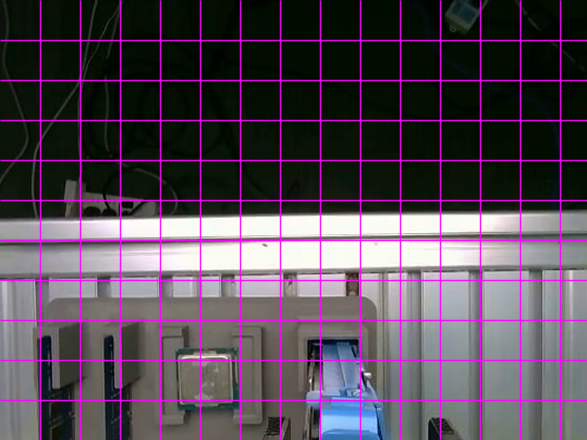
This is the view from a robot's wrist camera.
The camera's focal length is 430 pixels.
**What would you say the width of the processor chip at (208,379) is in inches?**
Around 1.5 inches, I'd say.

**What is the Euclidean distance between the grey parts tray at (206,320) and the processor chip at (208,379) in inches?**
Best guess: 1.4 inches.

